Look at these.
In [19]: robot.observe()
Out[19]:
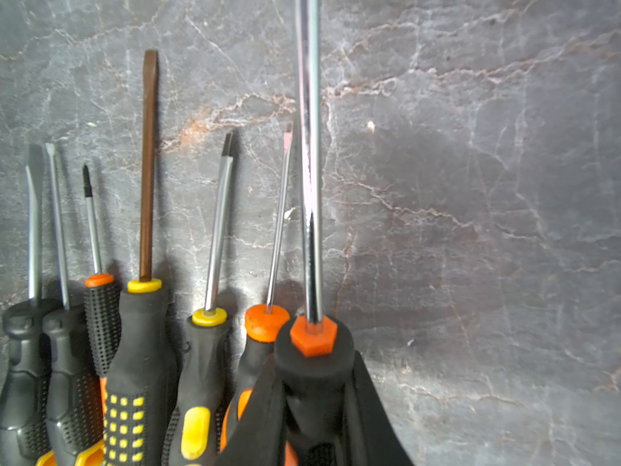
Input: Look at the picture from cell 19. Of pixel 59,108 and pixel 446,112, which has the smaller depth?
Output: pixel 446,112
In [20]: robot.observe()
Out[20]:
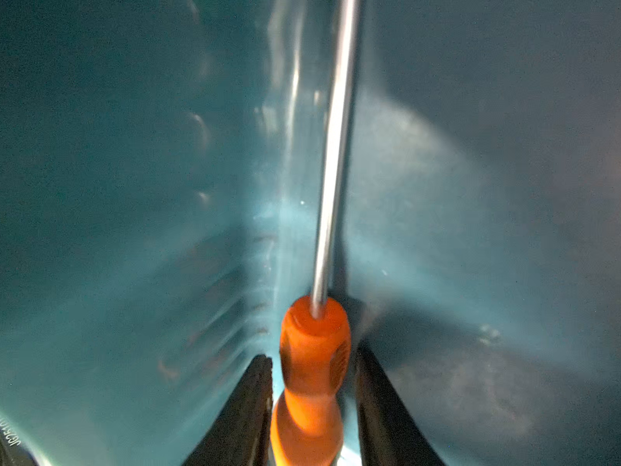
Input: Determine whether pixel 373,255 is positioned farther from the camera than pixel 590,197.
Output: yes
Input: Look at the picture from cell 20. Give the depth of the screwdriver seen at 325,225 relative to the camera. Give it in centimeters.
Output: 7.7 cm
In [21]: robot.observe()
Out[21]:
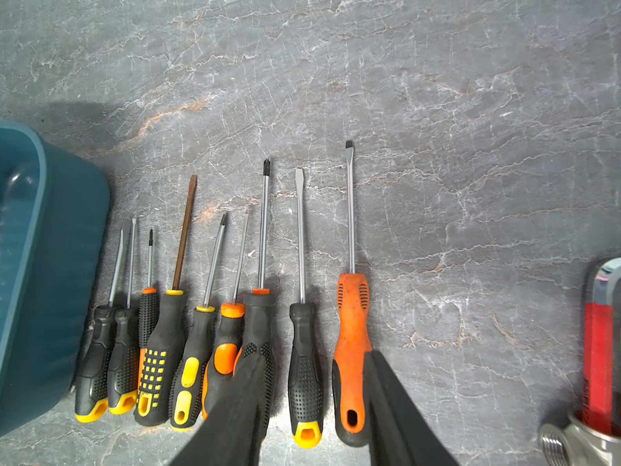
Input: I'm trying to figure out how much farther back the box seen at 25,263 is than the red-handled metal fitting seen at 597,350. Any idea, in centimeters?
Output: 3.4 cm
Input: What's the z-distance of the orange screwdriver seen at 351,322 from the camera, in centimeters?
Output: 18.0 cm
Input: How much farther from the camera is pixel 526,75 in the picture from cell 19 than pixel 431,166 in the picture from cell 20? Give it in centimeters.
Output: 3.1 cm
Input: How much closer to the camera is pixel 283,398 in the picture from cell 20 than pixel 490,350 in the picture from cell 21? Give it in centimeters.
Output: 7.7 cm
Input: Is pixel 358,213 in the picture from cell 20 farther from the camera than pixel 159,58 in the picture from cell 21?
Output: no
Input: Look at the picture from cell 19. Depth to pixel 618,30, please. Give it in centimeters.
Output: 8.6 cm
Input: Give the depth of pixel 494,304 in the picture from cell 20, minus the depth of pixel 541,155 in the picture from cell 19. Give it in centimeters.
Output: -2.4 cm
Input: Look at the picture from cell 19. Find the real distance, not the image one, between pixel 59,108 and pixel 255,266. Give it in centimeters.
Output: 12.3 cm
